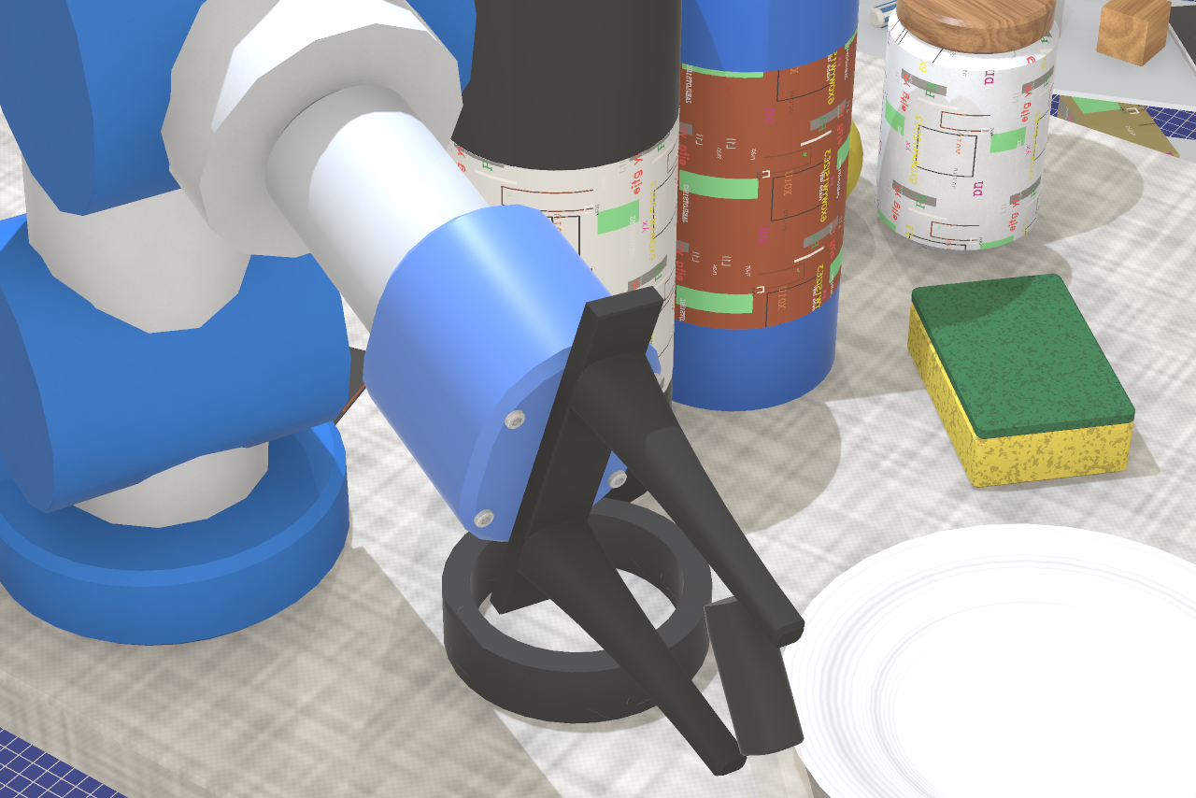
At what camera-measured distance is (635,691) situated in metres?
0.961

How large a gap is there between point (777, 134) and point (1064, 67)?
166.5 centimetres

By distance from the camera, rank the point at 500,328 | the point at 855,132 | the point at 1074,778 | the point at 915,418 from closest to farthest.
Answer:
the point at 500,328 < the point at 1074,778 < the point at 915,418 < the point at 855,132

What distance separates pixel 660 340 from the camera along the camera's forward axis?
3.383 ft

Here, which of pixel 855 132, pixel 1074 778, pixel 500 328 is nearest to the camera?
pixel 500 328

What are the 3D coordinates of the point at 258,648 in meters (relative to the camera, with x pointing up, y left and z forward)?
(-0.089, 0.121, 0.994)

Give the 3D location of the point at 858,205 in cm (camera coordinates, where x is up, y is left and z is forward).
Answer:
(8.6, -11.5, 123.0)

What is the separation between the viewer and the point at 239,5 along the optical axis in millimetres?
712

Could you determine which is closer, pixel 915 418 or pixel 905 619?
pixel 905 619

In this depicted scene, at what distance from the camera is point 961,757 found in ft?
3.102

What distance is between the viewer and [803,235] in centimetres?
106.7

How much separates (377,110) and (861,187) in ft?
1.833

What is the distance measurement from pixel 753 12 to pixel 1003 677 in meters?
0.253

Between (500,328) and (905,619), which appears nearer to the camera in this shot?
(500,328)

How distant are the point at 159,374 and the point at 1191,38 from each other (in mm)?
1902

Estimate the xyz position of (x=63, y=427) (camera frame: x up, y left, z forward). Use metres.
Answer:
(-0.010, 0.179, 0.930)

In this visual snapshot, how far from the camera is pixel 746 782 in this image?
941 millimetres

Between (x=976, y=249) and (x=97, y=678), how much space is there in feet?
1.413

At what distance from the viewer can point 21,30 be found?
0.749 meters

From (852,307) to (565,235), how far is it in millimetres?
224

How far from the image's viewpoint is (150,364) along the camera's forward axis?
93.9cm

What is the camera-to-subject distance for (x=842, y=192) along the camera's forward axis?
42.48 inches

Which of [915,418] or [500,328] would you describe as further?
[915,418]
